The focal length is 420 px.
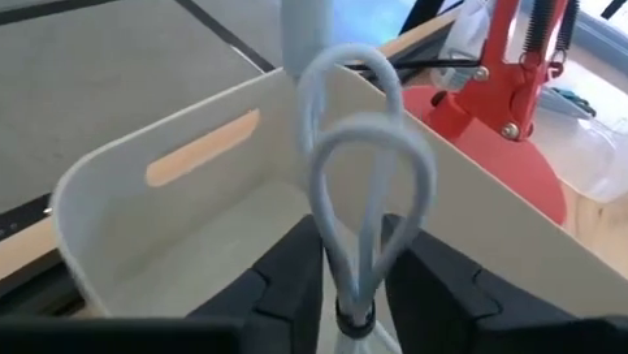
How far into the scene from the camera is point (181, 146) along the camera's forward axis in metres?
0.164

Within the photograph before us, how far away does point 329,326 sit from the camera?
0.206m

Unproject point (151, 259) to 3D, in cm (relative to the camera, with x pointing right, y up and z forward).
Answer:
(-7.3, -3.7, 19.2)

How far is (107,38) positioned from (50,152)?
597 millimetres

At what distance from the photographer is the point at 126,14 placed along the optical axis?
1725 millimetres

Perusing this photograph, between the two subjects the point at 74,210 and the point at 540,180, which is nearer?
the point at 74,210

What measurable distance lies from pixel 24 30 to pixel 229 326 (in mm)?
1883

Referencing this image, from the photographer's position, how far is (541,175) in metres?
0.292

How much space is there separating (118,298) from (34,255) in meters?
0.037

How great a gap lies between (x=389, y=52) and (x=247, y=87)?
0.694 ft

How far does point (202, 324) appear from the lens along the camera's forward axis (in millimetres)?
36

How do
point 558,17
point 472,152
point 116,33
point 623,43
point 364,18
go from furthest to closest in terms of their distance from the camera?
point 364,18 > point 116,33 > point 623,43 > point 472,152 > point 558,17

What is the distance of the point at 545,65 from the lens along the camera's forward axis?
8.80 inches

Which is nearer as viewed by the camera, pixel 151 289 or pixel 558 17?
pixel 151 289

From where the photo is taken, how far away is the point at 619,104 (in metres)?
0.472

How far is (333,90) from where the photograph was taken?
0.686 feet

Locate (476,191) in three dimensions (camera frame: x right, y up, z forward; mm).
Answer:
(74, -7, 191)
